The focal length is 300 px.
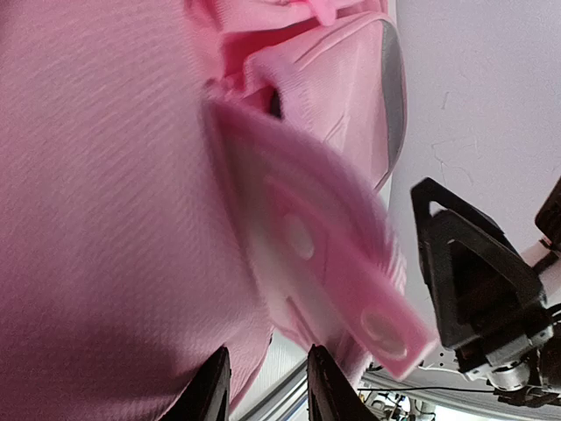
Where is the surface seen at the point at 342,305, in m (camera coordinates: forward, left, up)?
(0.082, -0.020, -0.029)

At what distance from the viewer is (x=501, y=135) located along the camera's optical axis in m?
0.503

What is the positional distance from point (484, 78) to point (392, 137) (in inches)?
21.68

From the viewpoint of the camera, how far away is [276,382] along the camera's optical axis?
0.342 m

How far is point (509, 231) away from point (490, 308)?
22.22 inches

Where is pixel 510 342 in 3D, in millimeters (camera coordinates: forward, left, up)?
(115, -130, -75)

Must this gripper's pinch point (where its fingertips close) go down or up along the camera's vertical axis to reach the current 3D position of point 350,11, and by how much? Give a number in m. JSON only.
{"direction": "up", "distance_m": 0.140}

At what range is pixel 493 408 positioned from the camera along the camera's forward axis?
0.518 meters

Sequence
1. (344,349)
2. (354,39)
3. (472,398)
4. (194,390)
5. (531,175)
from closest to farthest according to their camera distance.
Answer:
(194,390), (344,349), (354,39), (531,175), (472,398)

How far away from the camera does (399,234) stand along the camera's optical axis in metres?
0.664

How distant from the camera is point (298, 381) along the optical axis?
0.372m

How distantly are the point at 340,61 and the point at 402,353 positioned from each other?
0.354 feet

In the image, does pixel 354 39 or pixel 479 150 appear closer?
pixel 354 39

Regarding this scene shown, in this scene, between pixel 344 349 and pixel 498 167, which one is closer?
pixel 344 349

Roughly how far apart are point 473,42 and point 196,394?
2.535 ft

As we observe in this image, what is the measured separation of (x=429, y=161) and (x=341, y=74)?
592 millimetres

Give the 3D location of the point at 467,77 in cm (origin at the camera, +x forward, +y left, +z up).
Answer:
(53.0, -43.6, 28.5)

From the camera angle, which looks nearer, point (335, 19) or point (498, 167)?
point (335, 19)

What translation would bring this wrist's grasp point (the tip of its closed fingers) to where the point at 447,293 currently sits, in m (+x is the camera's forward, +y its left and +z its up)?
(0.037, -0.089, 0.007)

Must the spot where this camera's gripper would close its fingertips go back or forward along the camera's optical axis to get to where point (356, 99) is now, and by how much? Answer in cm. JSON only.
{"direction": "forward", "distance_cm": 4.2}

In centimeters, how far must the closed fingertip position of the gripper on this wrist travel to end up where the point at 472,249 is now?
10.4

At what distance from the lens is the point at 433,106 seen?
587 mm

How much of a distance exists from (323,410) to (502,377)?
197 millimetres

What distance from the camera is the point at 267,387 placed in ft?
1.063

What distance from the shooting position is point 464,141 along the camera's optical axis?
1.829 ft

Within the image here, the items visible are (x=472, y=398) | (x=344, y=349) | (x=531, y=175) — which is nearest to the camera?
(x=344, y=349)

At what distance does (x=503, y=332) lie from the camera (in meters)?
0.118
